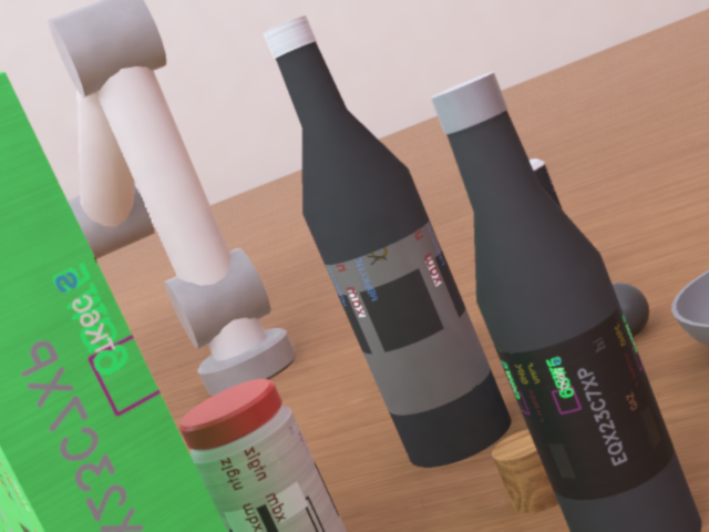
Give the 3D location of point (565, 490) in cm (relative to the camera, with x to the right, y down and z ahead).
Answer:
(9.6, 10.3, 44.1)

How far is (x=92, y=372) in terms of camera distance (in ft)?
1.13

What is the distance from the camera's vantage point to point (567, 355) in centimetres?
41.5

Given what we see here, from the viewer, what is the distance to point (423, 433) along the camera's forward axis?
63.7 centimetres

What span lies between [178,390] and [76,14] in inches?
17.90

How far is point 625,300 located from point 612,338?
291mm

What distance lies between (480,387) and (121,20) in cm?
53.9

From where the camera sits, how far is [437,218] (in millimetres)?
1597

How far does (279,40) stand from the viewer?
610 millimetres

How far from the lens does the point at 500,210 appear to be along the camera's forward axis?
1.373 feet

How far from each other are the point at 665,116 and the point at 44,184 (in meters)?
1.46

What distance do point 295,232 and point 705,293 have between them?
163.0 cm

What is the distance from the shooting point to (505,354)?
43.3 cm

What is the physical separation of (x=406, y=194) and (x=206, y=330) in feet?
1.55

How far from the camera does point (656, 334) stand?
2.309ft

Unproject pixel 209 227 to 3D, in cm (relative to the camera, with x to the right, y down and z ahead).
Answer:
(-15.2, -4.0, 102.9)

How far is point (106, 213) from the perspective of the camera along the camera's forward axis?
3.803ft

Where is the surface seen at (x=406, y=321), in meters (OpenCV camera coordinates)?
(0.033, 0.036, 0.617)
